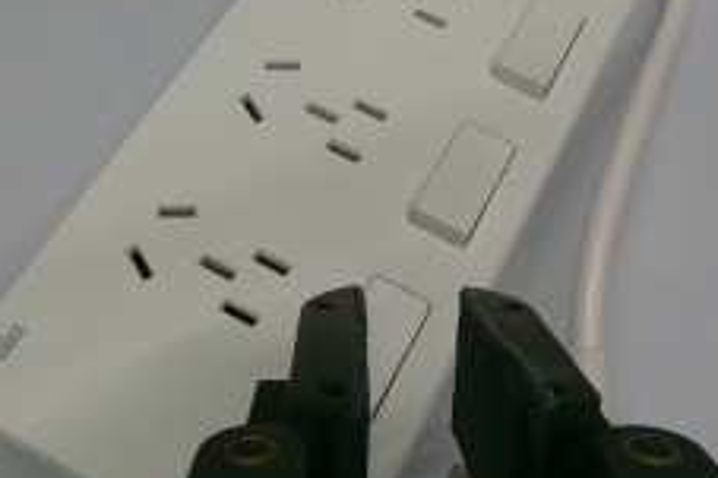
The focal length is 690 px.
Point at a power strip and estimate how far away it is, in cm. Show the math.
Pixel: (336, 156)
Opposite edges: (150, 110), (480, 284)
Span in the image = √((480 − 150)² + (284 − 110)²) = 373 px
Physical span ≈ 8.3 cm
Depth = focal length × physical span ÷ span in the image = 690 × 8.3 ÷ 373 = 15.4 cm
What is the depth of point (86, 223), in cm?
14.3
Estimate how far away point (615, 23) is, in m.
0.169
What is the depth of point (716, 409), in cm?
15.9
